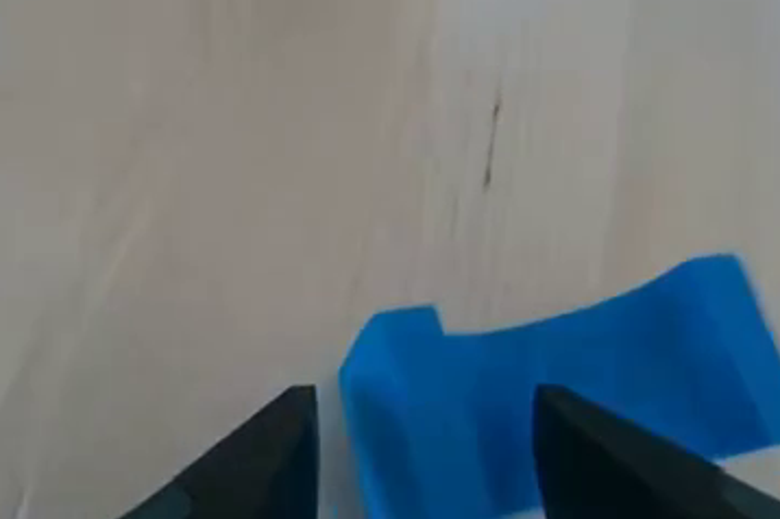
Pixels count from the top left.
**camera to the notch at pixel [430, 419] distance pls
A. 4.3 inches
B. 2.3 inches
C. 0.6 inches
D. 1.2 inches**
A

